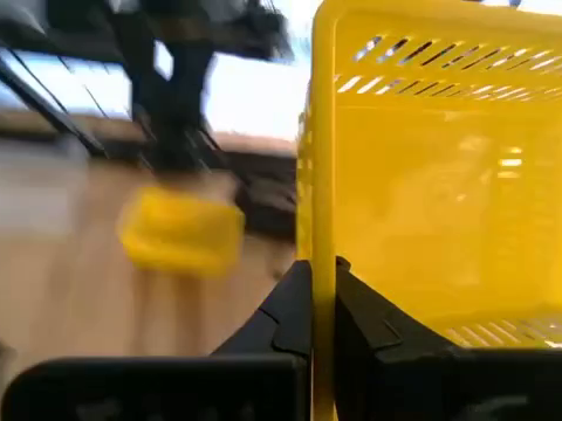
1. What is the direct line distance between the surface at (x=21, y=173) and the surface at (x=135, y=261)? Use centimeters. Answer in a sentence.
The surface at (x=21, y=173) and the surface at (x=135, y=261) are 25.4 centimeters apart.
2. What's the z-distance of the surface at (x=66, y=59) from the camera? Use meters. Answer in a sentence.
The camera is separated from the surface at (x=66, y=59) by 0.889 meters.
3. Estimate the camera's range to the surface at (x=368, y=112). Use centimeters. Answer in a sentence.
Measured from the camera, the surface at (x=368, y=112) is 18.9 centimeters away.
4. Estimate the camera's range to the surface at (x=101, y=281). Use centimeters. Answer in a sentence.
The surface at (x=101, y=281) has a depth from the camera of 49.2 centimeters.
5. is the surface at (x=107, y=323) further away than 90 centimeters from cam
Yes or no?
No
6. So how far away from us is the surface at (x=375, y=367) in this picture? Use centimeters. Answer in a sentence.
Looking through the camera, the surface at (x=375, y=367) is about 6.0 centimeters away.
